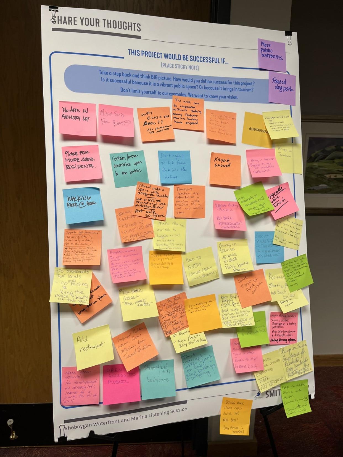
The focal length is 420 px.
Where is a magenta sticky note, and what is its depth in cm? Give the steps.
Position in the image: (81, 163)
Edges: (62, 158), (100, 167)
Size in pixels = sqrt((100 - 62)^2 + (167 - 158)^2) = 39 px
Actual size: about 7.6 cm
Distance = focal length * actual size / size in pixels = 420 * 7.6 / 39 = 81.8 cm
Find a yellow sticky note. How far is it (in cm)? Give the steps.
Position in the image: (92, 347)
Edges: (76, 367), (109, 326)
Size in pixels = sqrt((109 - 76)^2 + (367 - 326)^2) = 53 px
Actual size: about 10.1 cm
Distance = focal length * actual size / size in pixels = 420 * 10.1 / 53 = 80.0 cm
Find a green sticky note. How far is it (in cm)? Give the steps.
Position in the image: (253, 199)
Edges: (237, 190), (272, 209)
Size in pixels = sqrt((272 - 237)^2 + (209 - 190)^2) = 40 px
Actual size: about 8.5 cm
Distance = focal length * actual size / size in pixels = 420 * 8.5 / 40 = 89.2 cm
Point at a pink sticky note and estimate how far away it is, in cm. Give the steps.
Position in the image: (120, 385)
Edges: (103, 365), (135, 401)
Size in pixels = sqrt((135 - 103)^2 + (401 - 365)^2) = 48 px
Actual size: about 9.3 cm
Distance = focal length * actual size / size in pixels = 420 * 9.3 / 48 = 81.4 cm
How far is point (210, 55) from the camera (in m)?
0.858
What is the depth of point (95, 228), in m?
0.818
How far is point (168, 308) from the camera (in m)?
0.849
